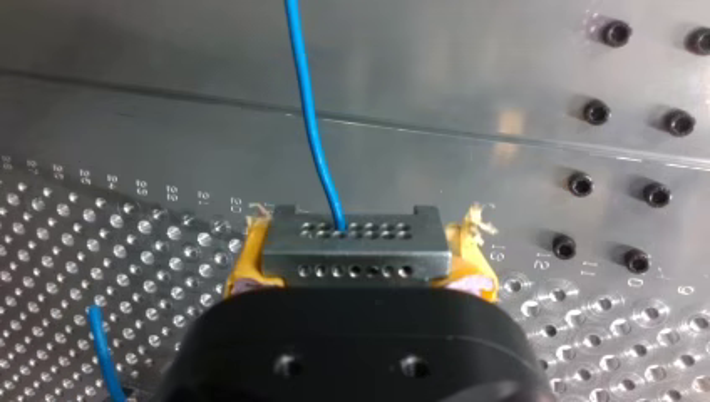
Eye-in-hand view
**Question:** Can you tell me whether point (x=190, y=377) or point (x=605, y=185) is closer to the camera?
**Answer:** Point (x=190, y=377).

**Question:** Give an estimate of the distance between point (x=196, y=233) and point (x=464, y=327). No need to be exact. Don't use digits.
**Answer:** Two hundred thirty-six millimetres.

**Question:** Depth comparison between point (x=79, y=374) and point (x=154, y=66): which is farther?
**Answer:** Point (x=79, y=374).

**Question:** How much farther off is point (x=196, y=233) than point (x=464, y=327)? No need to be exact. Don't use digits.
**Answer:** Two hundred ten millimetres.

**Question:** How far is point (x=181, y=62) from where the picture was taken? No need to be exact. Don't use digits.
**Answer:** Two hundred fifty-five millimetres.

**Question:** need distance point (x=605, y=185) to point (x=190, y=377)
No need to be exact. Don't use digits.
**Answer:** One hundred ninety-six millimetres.

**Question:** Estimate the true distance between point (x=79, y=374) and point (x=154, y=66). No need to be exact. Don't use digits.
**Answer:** Two hundred forty-one millimetres.

